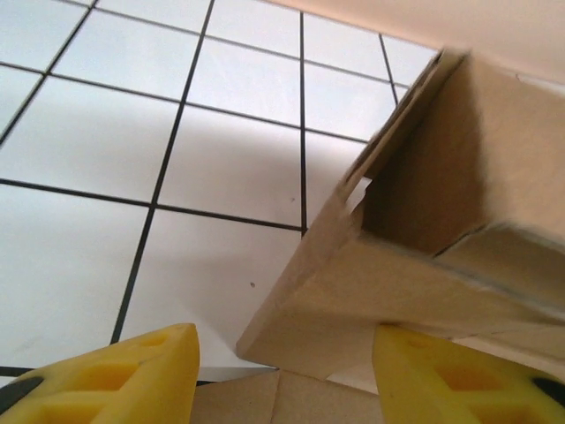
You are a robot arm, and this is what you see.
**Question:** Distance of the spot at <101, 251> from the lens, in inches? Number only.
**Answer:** 7.7

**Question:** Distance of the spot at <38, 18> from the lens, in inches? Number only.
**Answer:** 11.4

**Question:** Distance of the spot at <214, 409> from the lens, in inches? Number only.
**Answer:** 6.6

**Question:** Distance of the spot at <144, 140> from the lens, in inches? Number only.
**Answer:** 9.7

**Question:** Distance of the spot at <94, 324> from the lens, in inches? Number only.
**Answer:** 6.9

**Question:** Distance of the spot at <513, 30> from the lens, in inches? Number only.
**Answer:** 17.8

